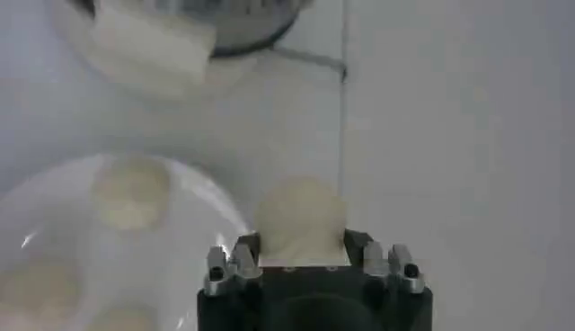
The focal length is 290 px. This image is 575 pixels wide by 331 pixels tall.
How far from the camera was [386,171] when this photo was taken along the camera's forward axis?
0.46m

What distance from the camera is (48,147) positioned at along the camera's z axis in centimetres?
30.5

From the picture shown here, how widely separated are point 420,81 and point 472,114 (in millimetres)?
137

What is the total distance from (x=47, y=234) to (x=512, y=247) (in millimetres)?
717

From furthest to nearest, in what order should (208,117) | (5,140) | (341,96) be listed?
(341,96) → (208,117) → (5,140)

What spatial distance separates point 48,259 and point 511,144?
0.77 metres

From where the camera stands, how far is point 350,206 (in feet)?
1.44

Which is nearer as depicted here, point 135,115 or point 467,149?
point 135,115

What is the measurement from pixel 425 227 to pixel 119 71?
484 mm

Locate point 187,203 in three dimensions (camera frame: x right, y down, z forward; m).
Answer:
(-0.127, 0.042, 0.362)

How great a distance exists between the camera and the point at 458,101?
530 millimetres

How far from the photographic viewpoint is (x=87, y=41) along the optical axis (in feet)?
1.09

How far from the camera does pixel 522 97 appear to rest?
621 millimetres

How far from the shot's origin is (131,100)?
1.142 feet

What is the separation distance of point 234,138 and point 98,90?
0.551 feet

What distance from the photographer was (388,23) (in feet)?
1.64

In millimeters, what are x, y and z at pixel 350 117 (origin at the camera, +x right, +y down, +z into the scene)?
(98, -83, 468)

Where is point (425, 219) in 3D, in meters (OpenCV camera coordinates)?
(0.218, 0.079, 0.468)

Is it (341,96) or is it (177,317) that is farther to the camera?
(341,96)

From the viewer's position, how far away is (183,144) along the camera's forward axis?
1.209 feet

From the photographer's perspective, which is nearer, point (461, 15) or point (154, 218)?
point (154, 218)

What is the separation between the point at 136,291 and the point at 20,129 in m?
0.21

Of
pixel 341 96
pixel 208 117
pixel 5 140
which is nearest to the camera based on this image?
pixel 5 140
